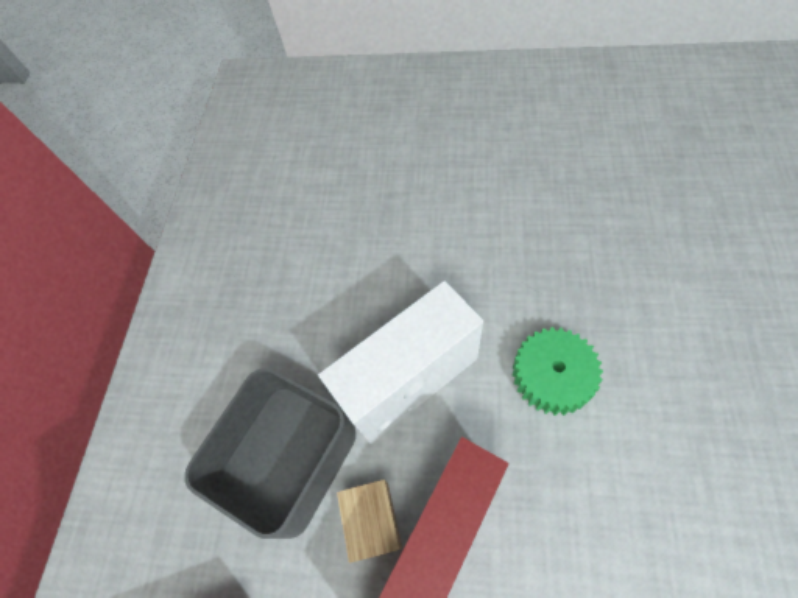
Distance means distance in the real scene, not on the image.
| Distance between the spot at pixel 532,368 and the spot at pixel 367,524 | 13 cm |
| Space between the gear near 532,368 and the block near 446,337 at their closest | 2 cm |
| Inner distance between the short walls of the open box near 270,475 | 7 cm |
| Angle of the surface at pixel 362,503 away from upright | 90 deg |
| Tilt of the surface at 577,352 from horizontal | 0 deg |
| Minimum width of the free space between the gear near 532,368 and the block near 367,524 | 10 cm |
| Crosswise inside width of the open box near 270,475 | 6 cm |
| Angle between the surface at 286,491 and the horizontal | 0 deg |
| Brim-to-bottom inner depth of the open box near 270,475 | 4 cm |
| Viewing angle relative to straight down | 27 deg |
